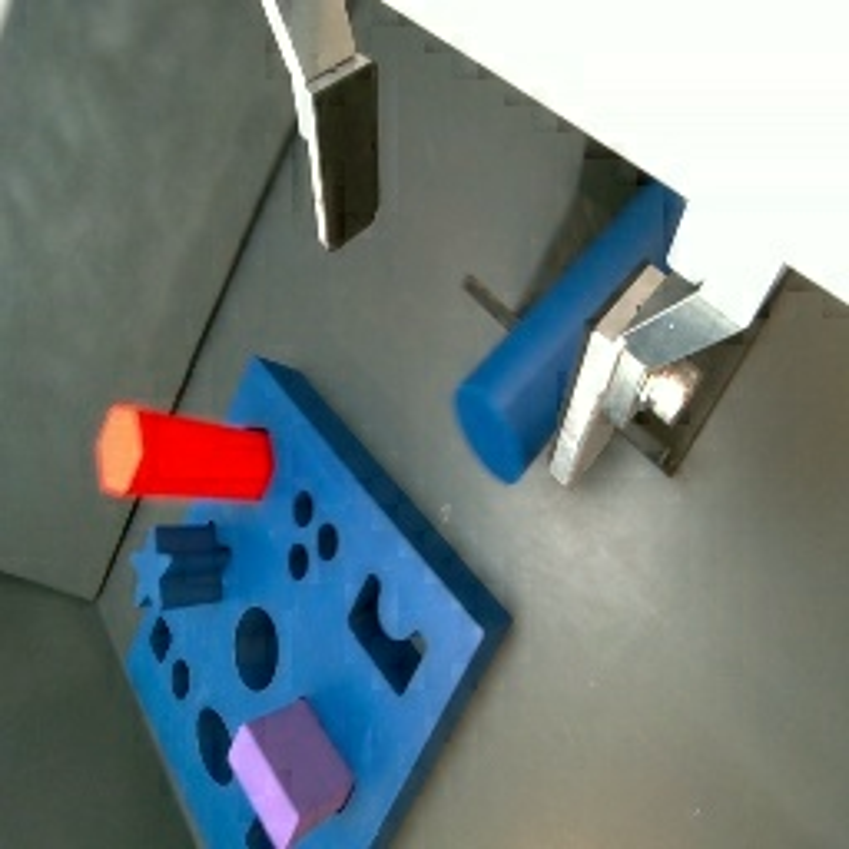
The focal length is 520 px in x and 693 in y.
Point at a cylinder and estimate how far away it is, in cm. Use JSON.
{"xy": [140, 452], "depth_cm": 28.0}
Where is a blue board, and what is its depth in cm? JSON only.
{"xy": [336, 595], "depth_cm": 32.9}
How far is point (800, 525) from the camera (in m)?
0.255
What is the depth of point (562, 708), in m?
0.303
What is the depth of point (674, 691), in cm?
27.6
